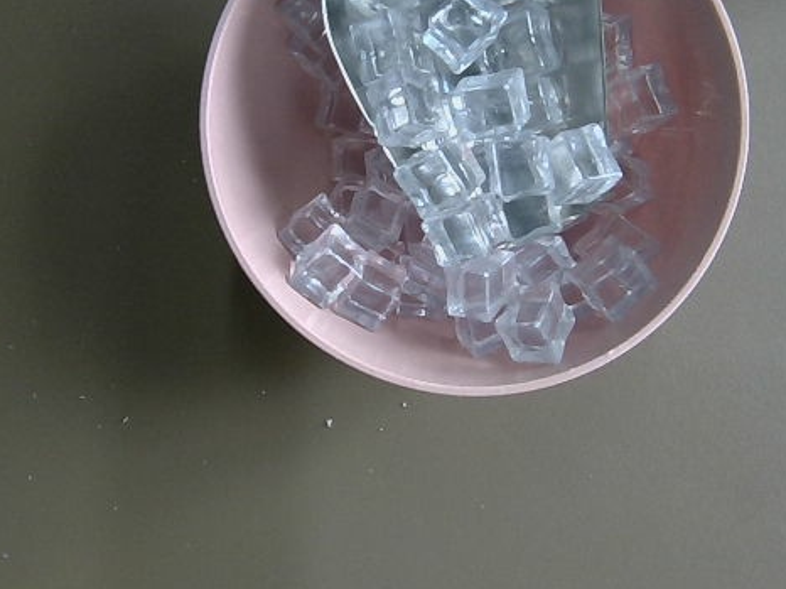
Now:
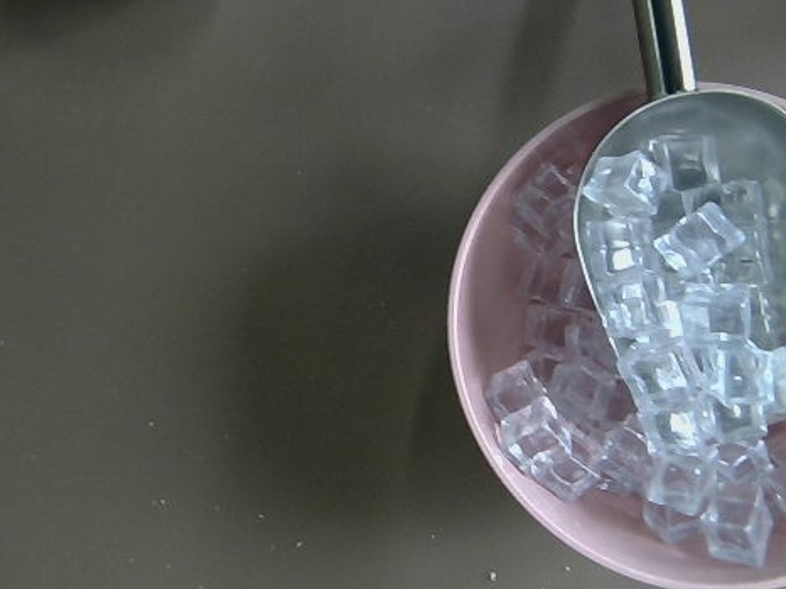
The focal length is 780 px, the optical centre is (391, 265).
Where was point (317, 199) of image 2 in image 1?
[97, 53]
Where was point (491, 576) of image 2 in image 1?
[328, 423]
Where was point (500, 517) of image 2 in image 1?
[331, 363]
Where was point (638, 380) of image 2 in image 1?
[422, 191]
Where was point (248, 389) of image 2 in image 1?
[50, 266]
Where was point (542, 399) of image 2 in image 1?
[331, 227]
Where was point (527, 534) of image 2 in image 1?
[360, 377]
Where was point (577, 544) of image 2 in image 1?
[366, 364]
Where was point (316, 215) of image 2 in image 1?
[97, 70]
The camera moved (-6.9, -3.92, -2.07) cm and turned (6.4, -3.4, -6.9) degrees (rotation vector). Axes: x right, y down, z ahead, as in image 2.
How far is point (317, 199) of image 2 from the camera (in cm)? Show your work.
Same point in image 1: (97, 53)
Lens distortion: small
Corrected for the turn = (97, 53) rotated by (-6.4, 3.4, 6.9) degrees = (176, 118)
Shift in x = 176 - 317 = -141 px
Pixels from centre = 176 - 391 = -215 px
Depth = (focal length * move right - pixels from centre * move ahead) / shift = (780 * (-6.9) - (-215) * (-2.07)) / (-141) = (-5382 - 445.05) / (-141) = -5827.05 / (-141) = 41.3 cm
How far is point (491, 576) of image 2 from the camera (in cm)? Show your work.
Same point in image 1: (328, 423)
Lens distortion: small
Corrected for the turn = (328, 423) rotated by (-6.4, 3.4, 6.9) degrees = (349, 509)
Shift in x = 349 - 491 = -142 px
Pixels from centre = 349 - 391 = -42 px
Depth = (focal length * move right - pixels from centre * move ahead) / shift = (780 * (-6.9) - (-42) * (-2.07)) / (-142) = (-5382 - 86.94) / (-142) = -5468.94 / (-142) = 38.5 cm
